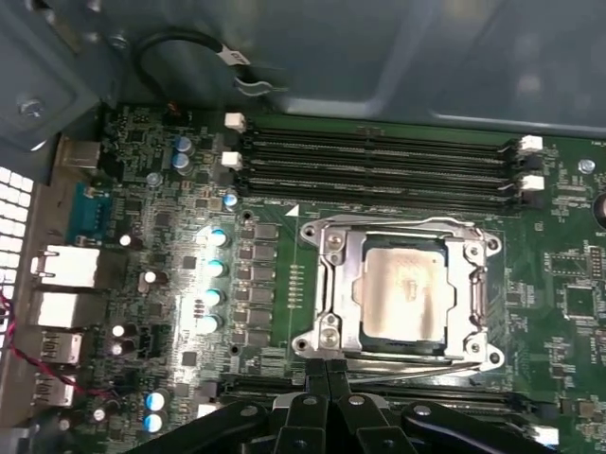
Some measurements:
the point at (197, 122) z-depth:
7.9in.
range the point at (515, 391) to the point at (568, 113):
5.5in.
the point at (281, 216) → the point at (406, 270) length:
2.6in.
sensor-to-point at (568, 113) distance:
7.2in.
the point at (483, 108) depth:
7.3in.
camera-to-point at (515, 391) distance:
7.1in.
